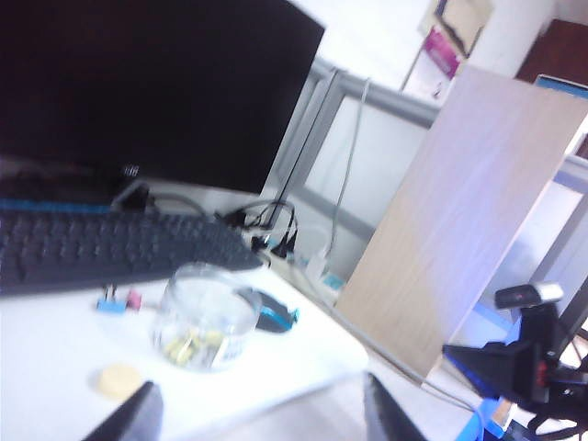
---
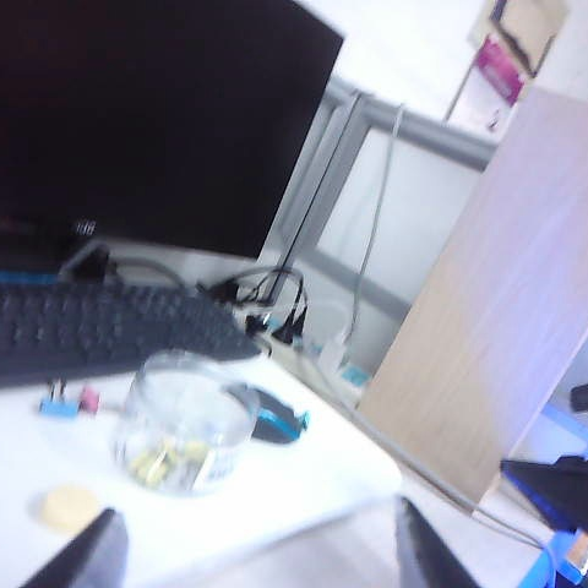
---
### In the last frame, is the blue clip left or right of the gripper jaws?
Left.

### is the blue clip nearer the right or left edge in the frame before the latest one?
Left.

